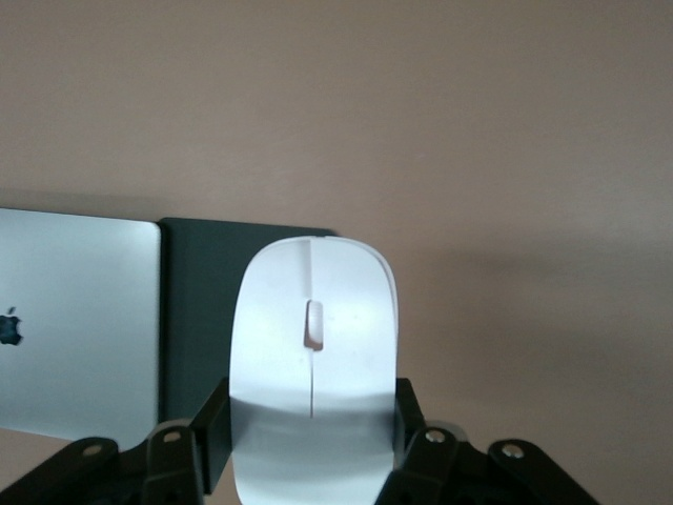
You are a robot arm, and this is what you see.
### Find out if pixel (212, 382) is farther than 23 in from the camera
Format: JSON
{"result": false}

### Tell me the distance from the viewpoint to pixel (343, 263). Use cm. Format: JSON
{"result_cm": 13.4}

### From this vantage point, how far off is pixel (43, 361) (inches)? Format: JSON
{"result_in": 14.6}

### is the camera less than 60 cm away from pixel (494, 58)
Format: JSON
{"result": true}

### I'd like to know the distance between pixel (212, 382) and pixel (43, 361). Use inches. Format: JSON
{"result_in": 6.4}

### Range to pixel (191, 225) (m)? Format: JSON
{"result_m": 0.346}

